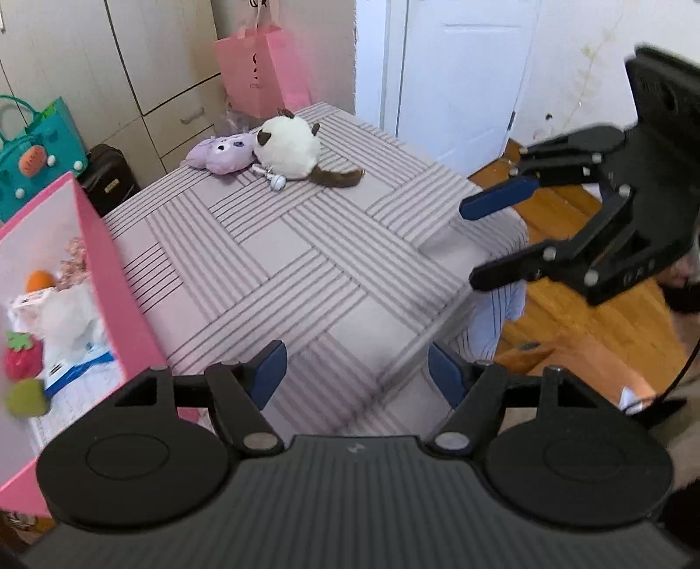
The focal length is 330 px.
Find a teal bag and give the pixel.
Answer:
(40, 153)

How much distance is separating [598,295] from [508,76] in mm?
1283

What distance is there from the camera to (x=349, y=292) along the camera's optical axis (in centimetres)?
29.8

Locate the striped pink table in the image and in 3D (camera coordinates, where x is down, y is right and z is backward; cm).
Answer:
(306, 262), at (-0.8, -4.6, -31.6)

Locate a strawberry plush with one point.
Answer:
(22, 360)

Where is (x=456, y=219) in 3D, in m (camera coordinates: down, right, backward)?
(-0.058, 0.116, -0.355)

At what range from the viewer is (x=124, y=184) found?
0.723 metres

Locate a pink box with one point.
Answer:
(110, 280)

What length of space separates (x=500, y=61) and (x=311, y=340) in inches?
46.42

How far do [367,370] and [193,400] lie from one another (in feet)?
0.613

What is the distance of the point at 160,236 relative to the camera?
33.5cm

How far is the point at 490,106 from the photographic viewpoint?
1083 millimetres

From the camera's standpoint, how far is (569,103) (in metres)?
1.044

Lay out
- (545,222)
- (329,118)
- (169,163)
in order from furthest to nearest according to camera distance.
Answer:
1. (545,222)
2. (169,163)
3. (329,118)

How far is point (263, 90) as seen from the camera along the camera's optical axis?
29.95 inches

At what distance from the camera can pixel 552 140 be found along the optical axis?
195 millimetres

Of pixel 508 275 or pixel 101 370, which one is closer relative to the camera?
pixel 508 275

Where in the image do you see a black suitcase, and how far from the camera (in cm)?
(110, 175), 66.7 cm

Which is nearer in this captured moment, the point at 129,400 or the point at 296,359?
the point at 129,400

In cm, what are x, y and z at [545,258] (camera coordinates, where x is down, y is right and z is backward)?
(-0.6, 9.6, -14.3)

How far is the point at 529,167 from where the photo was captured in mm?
192

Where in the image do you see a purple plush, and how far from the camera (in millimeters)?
(223, 153), 364 millimeters
